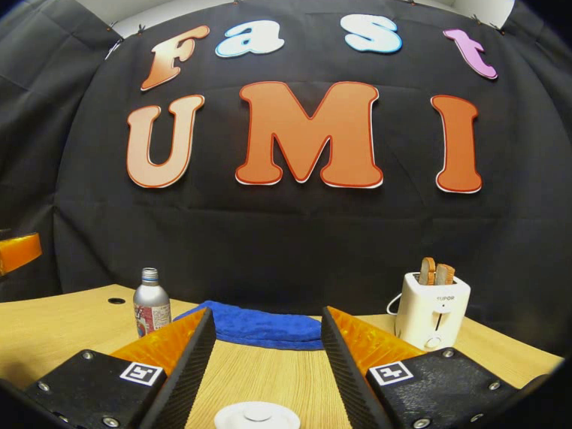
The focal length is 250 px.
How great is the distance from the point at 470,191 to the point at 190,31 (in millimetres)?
1165

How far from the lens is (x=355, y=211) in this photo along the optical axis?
573 millimetres

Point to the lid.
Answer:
(257,426)

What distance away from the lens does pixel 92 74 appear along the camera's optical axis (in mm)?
628

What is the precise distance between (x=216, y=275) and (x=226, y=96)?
0.588 m

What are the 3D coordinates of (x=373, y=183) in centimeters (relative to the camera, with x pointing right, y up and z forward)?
(21.3, 8.3, 55.1)

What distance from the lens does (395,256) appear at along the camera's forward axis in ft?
1.864

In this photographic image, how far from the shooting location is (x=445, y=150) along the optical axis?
0.497 metres

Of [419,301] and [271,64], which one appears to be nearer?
[419,301]

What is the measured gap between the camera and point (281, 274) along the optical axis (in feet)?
2.039

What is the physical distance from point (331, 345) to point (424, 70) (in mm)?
768

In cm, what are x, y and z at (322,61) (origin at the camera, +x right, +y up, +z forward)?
(11.6, 49.9, 55.6)

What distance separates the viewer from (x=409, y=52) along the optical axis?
1.631 feet

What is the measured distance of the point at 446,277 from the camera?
0.402 metres

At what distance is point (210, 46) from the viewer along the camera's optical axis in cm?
61.8

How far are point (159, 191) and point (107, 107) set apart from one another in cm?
49.2

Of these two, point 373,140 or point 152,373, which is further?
point 373,140
